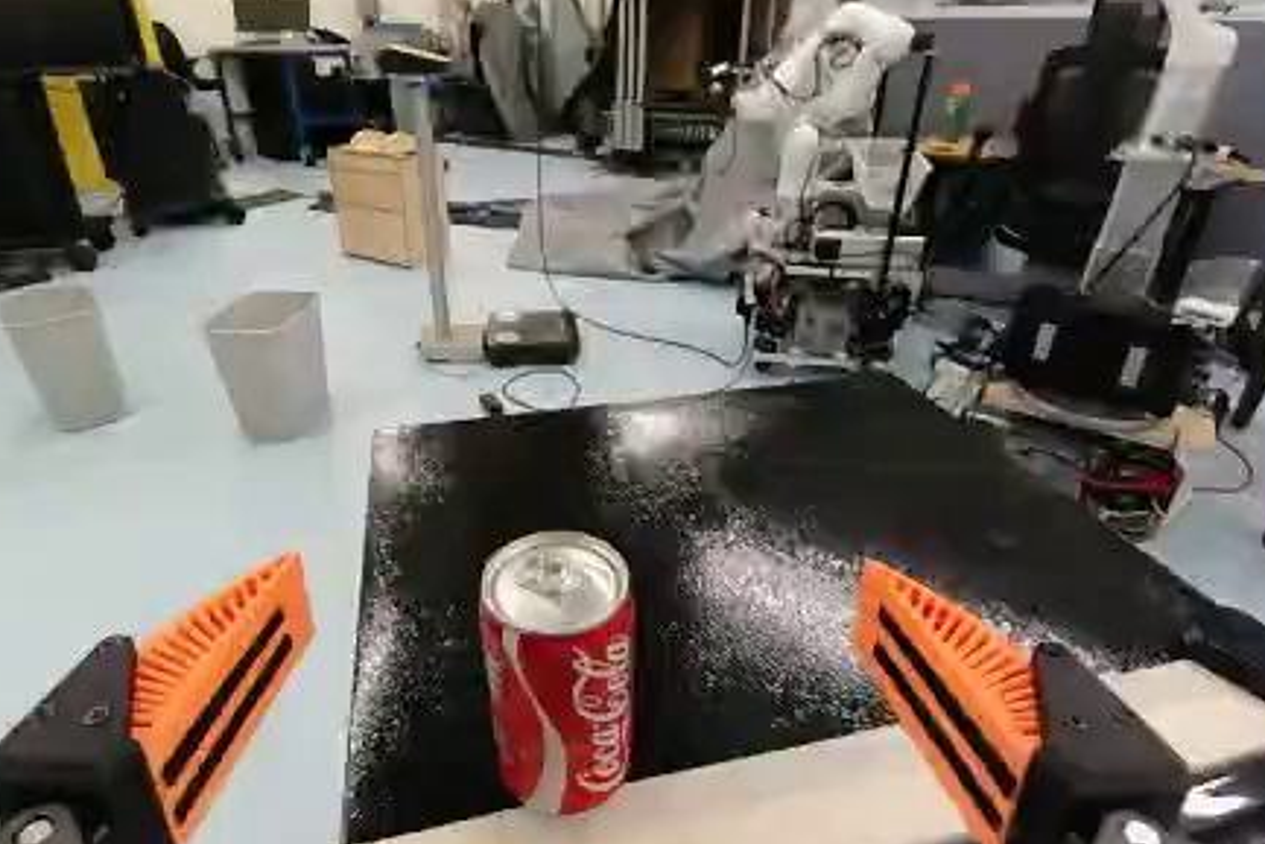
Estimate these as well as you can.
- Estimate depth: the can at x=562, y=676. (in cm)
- Close to 24.9 centimeters.
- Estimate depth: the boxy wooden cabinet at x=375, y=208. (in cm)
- Close to 355.1 centimeters.
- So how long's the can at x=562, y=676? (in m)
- It's about 0.118 meters long.
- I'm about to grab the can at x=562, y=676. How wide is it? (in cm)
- Around 5.5 centimeters, I'd say.
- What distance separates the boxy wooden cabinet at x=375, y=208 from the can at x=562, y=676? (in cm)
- approx 366.5 centimeters
